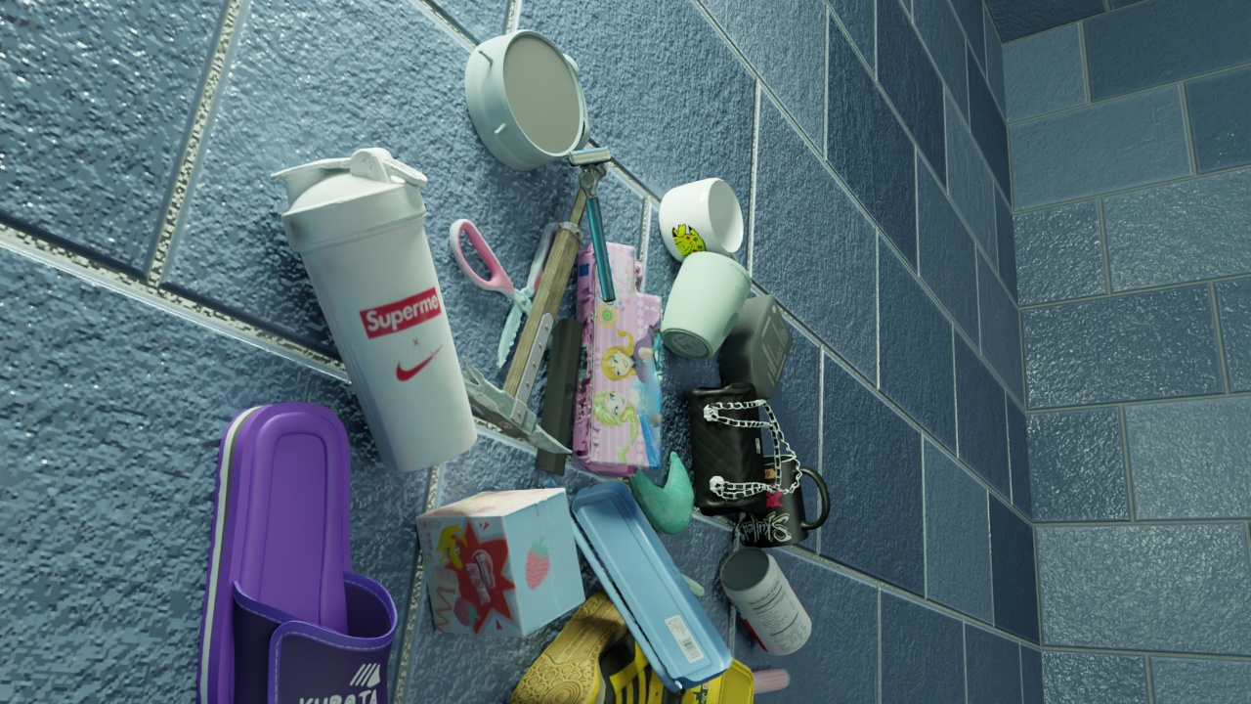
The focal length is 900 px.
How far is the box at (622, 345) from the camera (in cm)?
88.4
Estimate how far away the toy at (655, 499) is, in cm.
95.5
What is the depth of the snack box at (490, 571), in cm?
69.1
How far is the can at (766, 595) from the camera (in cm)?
107.0
